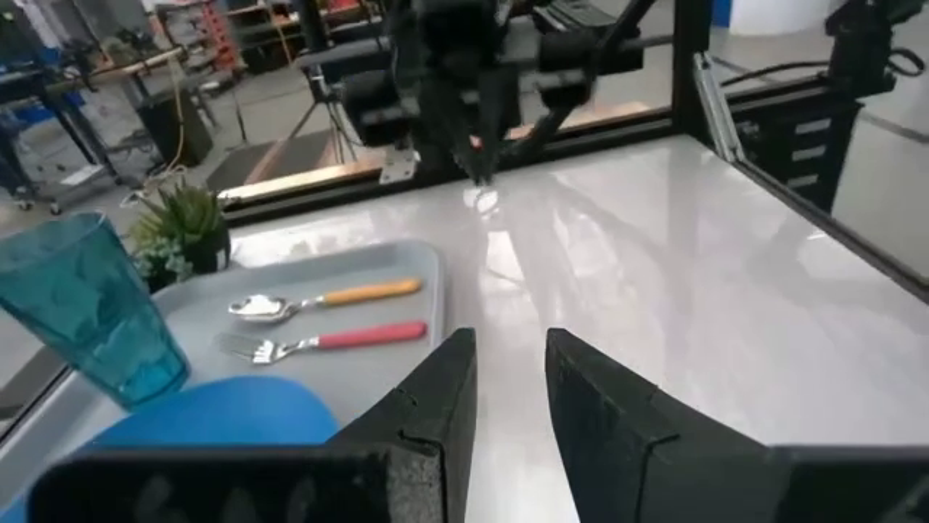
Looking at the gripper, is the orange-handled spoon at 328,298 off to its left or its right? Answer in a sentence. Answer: With the gripper as reference, the orange-handled spoon at 328,298 sits to the left.
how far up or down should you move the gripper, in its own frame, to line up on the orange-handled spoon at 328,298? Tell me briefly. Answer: Move the gripper 136 millimetres down.
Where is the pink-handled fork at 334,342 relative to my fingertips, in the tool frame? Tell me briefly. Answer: Move 133 millimetres left, 156 millimetres down and 283 millimetres forward.
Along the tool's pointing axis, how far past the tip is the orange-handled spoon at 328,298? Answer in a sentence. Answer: Projected onto the approach axis, the distance from the fingertips to the orange-handled spoon at 328,298 comes to 337 millimetres.
